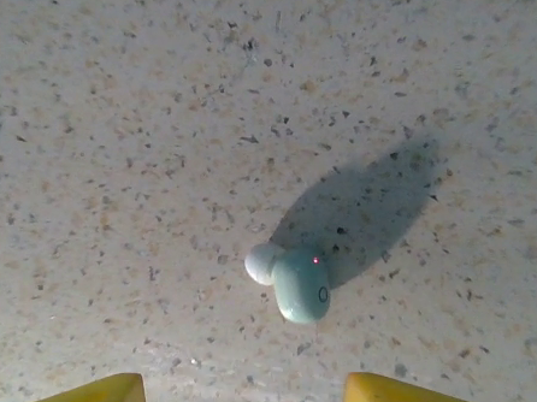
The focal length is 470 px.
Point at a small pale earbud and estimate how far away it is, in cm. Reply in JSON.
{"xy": [297, 272], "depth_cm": 12.9}
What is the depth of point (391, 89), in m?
0.127
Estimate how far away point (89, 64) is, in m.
0.156
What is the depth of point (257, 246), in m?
0.142
